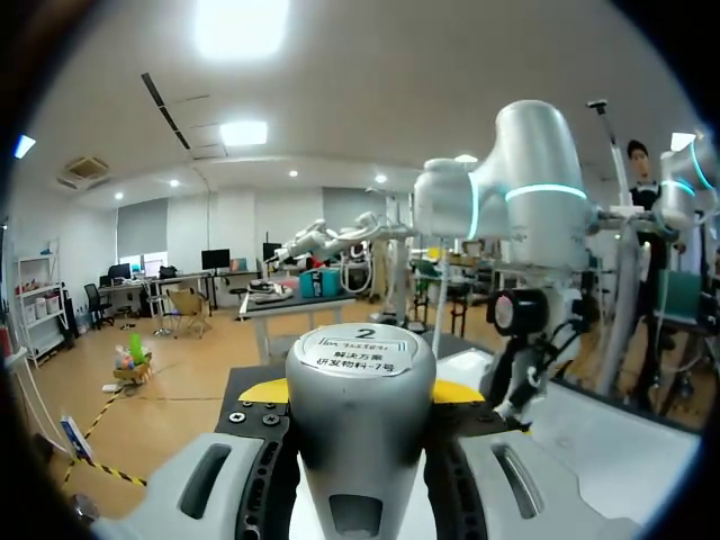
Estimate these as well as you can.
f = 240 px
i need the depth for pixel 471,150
Approximately 3.137 meters.
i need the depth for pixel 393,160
Approximately 3.818 meters.
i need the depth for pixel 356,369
Approximately 0.065 meters.
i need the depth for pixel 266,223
Approximately 4.526 meters.
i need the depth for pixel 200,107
Approximately 1.507 meters.
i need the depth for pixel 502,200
Approximately 0.246 meters.
